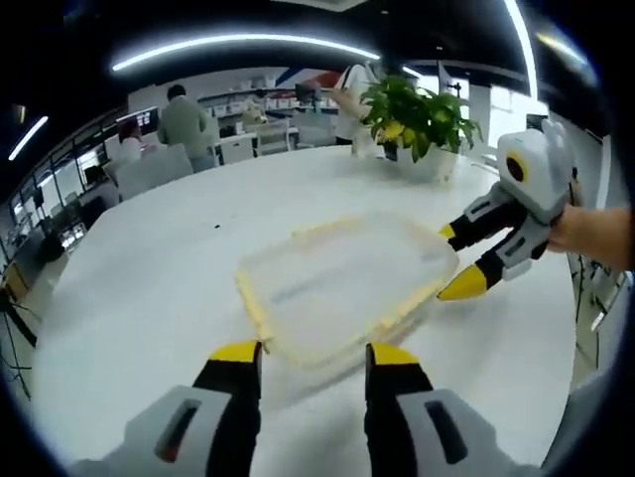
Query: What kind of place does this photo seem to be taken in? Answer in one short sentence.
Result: It looks like an open office or workspace with bright ceiling lights.
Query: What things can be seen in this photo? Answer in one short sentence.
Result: There is a clear container on a white table, a green plant, two grippers with yellow tips, and some people in the background.
Query: If I drew a straight line from the spot seen at (185,119) to point (253,375), how long would it be? Measure in inches.
Result: Approx. 94.4 inches
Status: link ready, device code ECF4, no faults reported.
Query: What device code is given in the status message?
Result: ECF4
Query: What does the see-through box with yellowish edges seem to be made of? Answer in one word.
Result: Plastic
Query: I'd like to know the distance between point (169,359) and the white tabletop seen at (140,288). Measure in inches.
Result: Approx. 5.6 inches
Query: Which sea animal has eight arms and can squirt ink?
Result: An octopus
